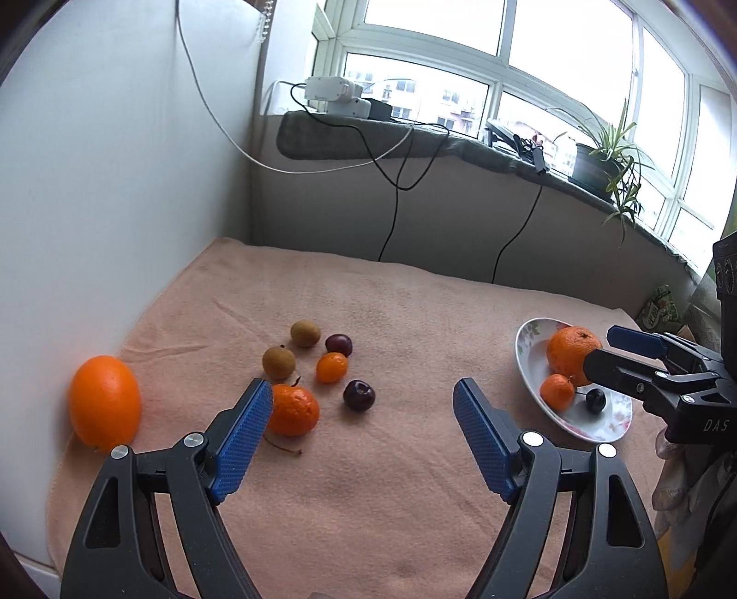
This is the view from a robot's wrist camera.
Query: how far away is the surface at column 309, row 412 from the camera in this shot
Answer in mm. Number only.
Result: 174
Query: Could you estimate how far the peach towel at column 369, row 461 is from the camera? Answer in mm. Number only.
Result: 175
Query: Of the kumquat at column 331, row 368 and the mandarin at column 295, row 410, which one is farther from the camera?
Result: kumquat
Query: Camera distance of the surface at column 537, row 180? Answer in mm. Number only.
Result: 440
